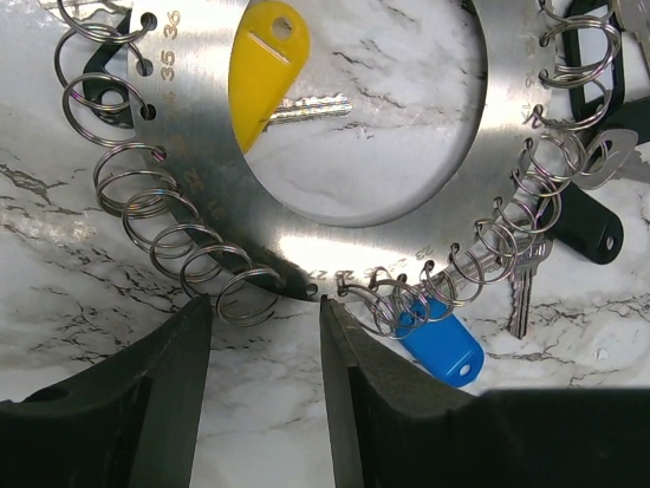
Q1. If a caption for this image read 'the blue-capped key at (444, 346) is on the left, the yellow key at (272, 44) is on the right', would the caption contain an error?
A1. Yes

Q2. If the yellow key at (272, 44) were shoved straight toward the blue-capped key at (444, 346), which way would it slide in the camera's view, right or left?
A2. Right

